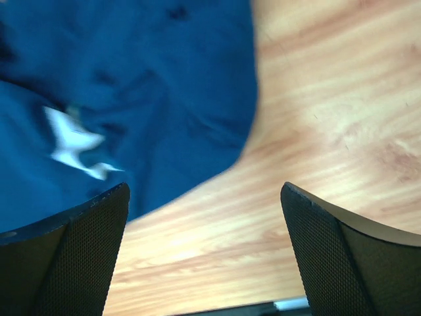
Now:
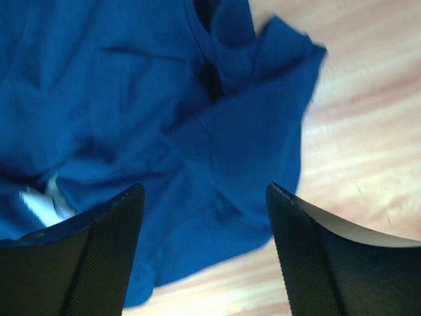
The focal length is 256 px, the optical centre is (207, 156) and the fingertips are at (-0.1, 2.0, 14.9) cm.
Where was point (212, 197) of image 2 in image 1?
[185, 115]
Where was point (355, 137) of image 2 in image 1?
[306, 66]
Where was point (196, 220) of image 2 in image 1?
[173, 139]
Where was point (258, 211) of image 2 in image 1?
[225, 126]
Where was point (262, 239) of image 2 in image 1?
[231, 158]
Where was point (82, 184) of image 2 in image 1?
[94, 110]
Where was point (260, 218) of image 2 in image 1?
[227, 132]
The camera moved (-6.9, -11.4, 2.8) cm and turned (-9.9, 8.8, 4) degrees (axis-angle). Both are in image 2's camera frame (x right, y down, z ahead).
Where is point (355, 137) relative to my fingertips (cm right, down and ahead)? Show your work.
Same point in image 1: (306, 66)
Lens distortion: small
With the camera's turn undone = (306, 66) rotated by (9.9, -8.8, -4) degrees = (261, 12)
Parallax in y = 12 − 137 = -125 px
Pixels from centre = 12 − 156 = -144 px
Depth = (focal length × move down − pixels from centre × move ahead) / parallax = (256 × (-11.4) − (-144) × 2.8) / (-125) = (-2918.4 − (-403.2)) / (-125) = -2515.2 / (-125) = 20.1 cm
Right of the camera = (x − centre x) × depth / focal length = (355 − 207) × 20.1 / 256 = 11.6 cm
Down from the camera = (y − centre y) × depth / focal length = (137 − 156) × 20.1 / 256 = -1.5 cm
From the fingertips = (right, down, depth) − fingertips = (11.6, -1.5, 20.1) − (-0.1, 2.0, 14.9) = (11.7, -3.5, 5.2) cm
Is that point where the fingertips would close? no
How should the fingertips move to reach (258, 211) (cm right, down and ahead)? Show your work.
Same point in image 1: (225, 126)
Lens distortion: small
With the camera's turn undone = (225, 126) rotated by (9.9, -8.8, -4) degrees = (182, 80)
Parallax in y = 80 − 211 = -131 px
Pixels from centre = 80 − 156 = -76 px
Depth = (focal length × move down − pixels from centre × move ahead) / parallax = (256 × (-11.4) − (-76) × 2.8) / (-131) = (-2918.4 − (-212.8)) / (-131) = -2705.6 / (-131) = 20.7 cm
Right of the camera = (x − centre x) × depth / focal length = (258 − 207) × 20.7 / 256 = 4.1 cm
Down from the camera = (y − centre y) × depth / focal length = (211 − 156) × 20.7 / 256 = 4.4 cm
From the fingertips = (right, down, depth) − fingertips = (4.1, 4.4, 20.7) − (-0.1, 2.0, 14.9) = (4.2, 2.4, 5.8) cm
Is that point where the fingertips would close? no
